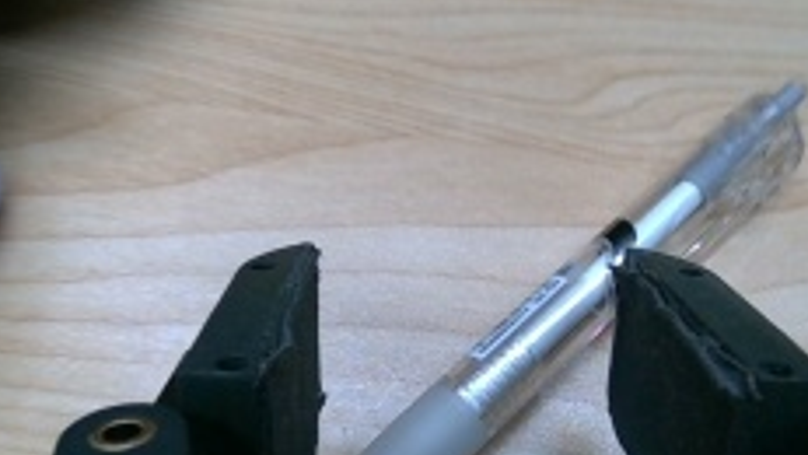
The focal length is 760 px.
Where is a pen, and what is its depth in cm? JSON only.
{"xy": [697, 208], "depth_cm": 13.2}
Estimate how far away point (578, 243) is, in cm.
13.8
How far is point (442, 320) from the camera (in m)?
0.130
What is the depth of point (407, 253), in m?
0.138
